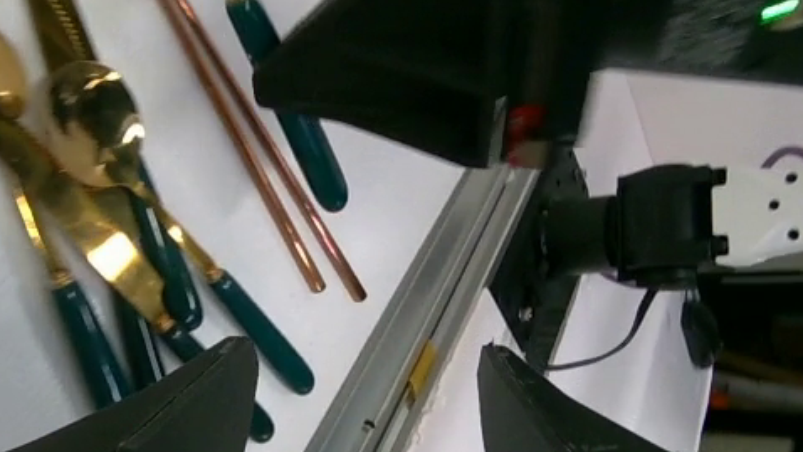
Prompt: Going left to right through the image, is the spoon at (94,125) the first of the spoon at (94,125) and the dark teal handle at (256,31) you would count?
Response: Yes

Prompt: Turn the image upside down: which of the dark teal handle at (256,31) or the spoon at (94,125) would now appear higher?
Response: The spoon

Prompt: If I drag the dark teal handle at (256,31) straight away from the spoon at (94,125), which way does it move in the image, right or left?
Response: Right

